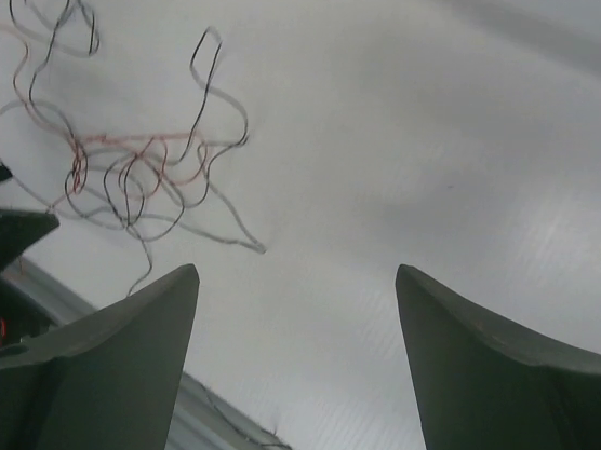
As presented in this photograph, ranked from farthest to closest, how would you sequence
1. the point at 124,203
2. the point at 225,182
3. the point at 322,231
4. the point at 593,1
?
the point at 124,203 > the point at 225,182 > the point at 322,231 > the point at 593,1

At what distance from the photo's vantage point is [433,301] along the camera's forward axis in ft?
0.359

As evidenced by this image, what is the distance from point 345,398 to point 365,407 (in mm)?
17

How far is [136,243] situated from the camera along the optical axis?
1.335 ft

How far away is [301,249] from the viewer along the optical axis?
0.339 metres

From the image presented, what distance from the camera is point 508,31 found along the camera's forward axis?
0.265 metres

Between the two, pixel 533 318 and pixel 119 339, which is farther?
pixel 533 318

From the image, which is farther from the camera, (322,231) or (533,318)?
(322,231)

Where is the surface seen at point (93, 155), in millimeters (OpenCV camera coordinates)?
(-206, -69, 418)

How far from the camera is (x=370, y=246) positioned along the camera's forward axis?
0.316 m

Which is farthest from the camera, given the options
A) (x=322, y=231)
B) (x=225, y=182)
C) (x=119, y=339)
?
(x=225, y=182)

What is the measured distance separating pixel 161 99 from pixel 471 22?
257 mm

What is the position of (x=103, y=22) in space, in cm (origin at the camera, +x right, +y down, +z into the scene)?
(-18.5, -19.0, 39.3)

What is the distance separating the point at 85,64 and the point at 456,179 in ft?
1.180

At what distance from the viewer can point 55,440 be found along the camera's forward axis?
6.5cm

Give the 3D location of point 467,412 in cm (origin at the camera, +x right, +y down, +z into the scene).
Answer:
(3.5, 4.0, 8.8)

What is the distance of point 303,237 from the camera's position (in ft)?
1.105

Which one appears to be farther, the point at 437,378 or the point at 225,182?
the point at 225,182

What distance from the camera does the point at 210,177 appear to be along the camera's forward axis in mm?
365

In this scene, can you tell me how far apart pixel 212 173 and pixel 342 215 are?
12.1 cm

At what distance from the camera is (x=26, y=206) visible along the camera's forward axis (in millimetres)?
469

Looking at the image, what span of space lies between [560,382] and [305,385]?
318 millimetres

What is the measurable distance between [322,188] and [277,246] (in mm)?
62
